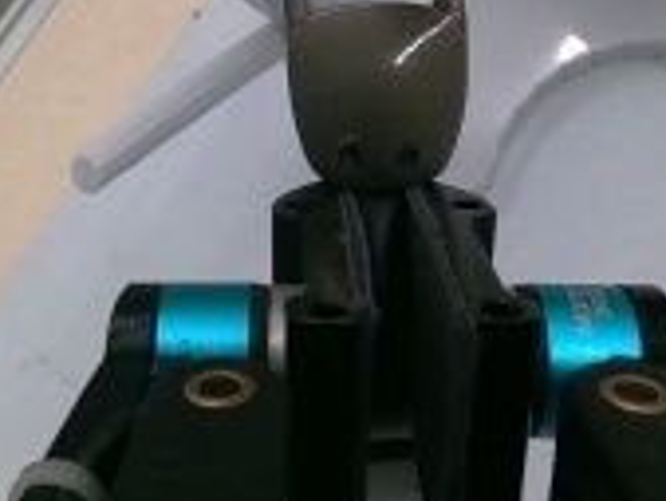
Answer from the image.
Range to the spot at pixel <183, 459>? (in metres) Just the number.
0.064
Depth-wise, which is further back, the spot at pixel <360, 392> or the spot at pixel <533, 108>?
spot at pixel <533, 108>
Find the distance between the spot at pixel <482, 159> and the camera. (in metres) Just the number.
0.275
